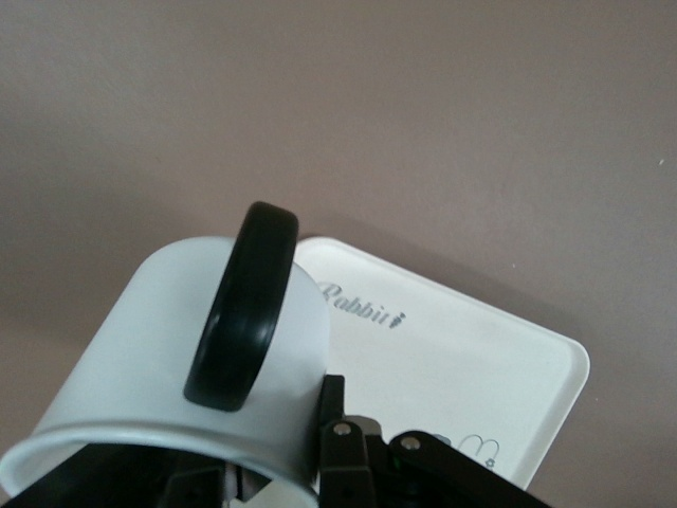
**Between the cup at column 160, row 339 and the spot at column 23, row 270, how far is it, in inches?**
~10.5 inches.

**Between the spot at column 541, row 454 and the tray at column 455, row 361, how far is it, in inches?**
~5.4 inches.

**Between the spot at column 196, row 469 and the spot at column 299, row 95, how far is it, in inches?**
~10.5 inches.

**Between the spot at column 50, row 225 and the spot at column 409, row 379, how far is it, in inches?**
~12.2 inches.

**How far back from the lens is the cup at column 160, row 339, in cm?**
~11.0 centimeters.

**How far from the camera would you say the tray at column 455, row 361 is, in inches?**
~14.5 inches.

